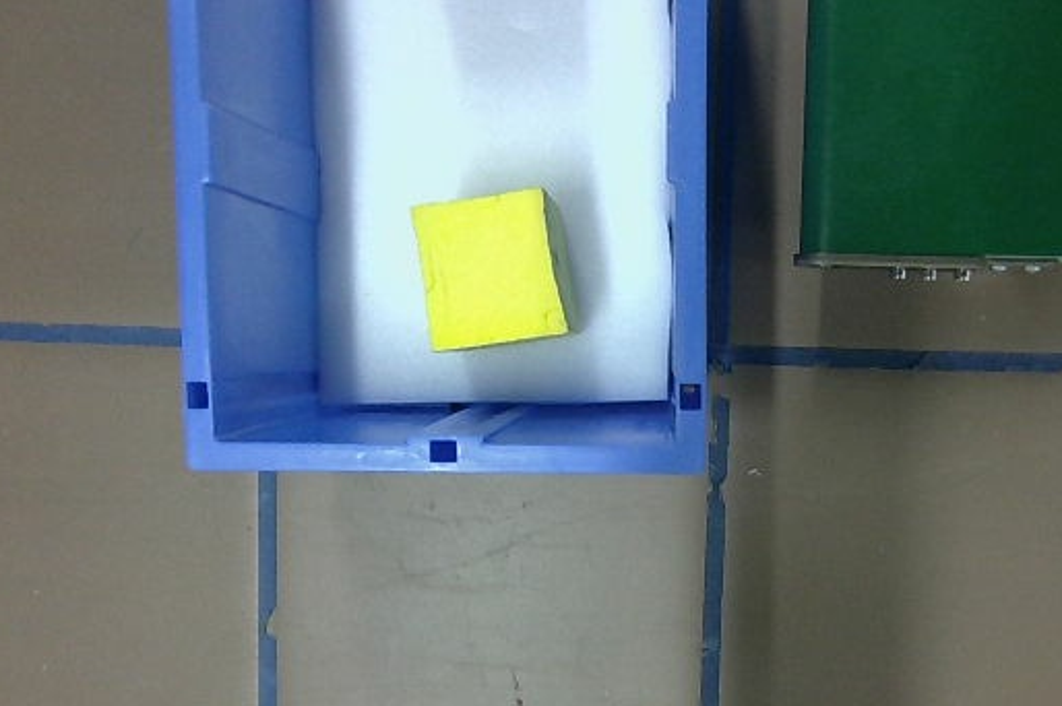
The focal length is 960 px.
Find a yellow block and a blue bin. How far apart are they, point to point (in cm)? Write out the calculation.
Yellow block: at (494, 265), depth ≈ 41.4 cm
Blue bin: at (240, 13), depth ≈ 39.6 cm
Offset across the image ≈ 14.5 cm
Depth offset = 41.4 - 39.6 = 1.8 cm
Distance = √(offset across the image² + depth offset²) = √(14.5² + 1.8²) = 14.6 cm
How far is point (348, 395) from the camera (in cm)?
47.3
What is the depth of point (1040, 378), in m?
0.495
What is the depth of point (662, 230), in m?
0.462
